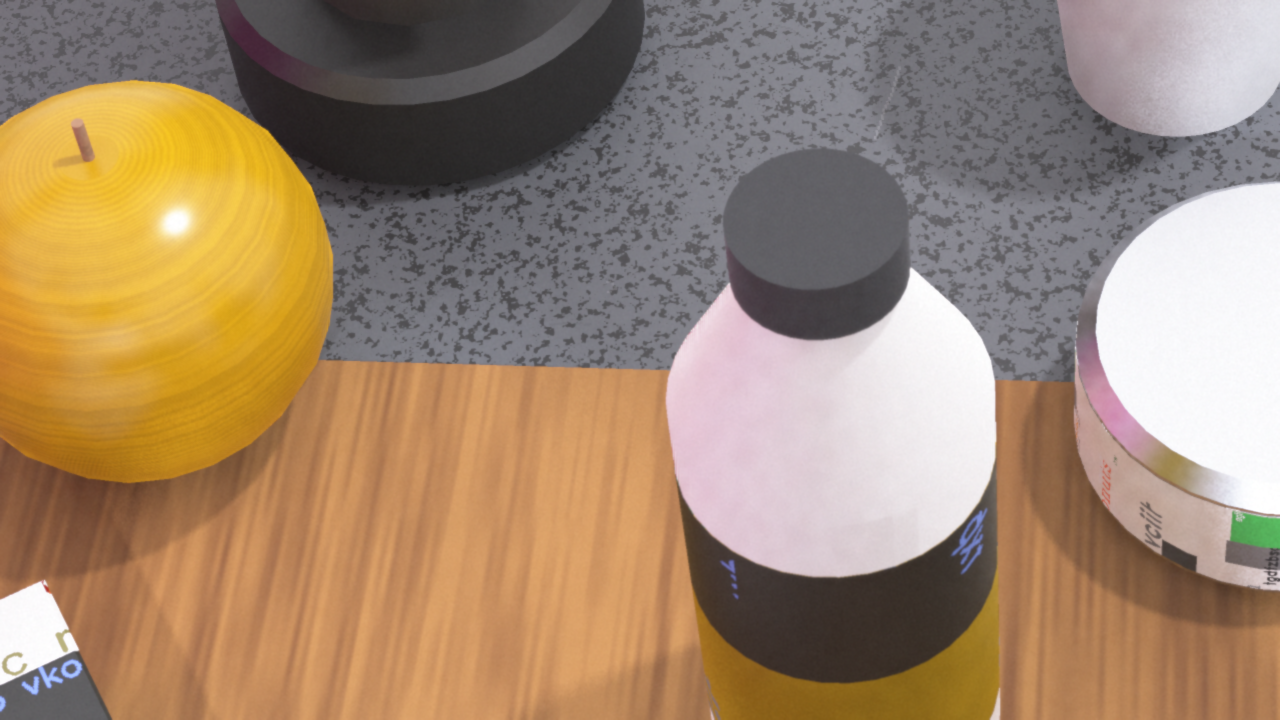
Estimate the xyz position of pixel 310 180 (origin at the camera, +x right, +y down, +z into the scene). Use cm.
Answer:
(-7.6, -4.1, 74.8)

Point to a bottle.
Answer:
(836,463)

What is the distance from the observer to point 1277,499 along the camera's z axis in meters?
0.63

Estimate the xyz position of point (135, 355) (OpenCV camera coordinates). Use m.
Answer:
(-0.100, -0.001, 0.643)

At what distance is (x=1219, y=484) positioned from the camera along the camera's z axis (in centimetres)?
63.0

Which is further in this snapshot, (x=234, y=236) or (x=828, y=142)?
(x=828, y=142)

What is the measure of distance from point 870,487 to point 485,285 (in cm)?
19.9

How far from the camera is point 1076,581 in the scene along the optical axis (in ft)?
2.16

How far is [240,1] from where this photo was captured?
2.415 feet

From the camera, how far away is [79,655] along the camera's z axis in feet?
2.06

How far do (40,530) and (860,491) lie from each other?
223 mm

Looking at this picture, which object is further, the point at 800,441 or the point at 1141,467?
the point at 1141,467

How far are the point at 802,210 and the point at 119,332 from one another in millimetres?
173

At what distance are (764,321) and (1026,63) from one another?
23.9 centimetres

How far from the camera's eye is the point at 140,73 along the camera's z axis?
77.4 cm

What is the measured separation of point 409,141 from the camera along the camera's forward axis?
2.384 ft

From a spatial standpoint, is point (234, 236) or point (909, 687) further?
point (234, 236)

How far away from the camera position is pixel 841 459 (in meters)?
0.54
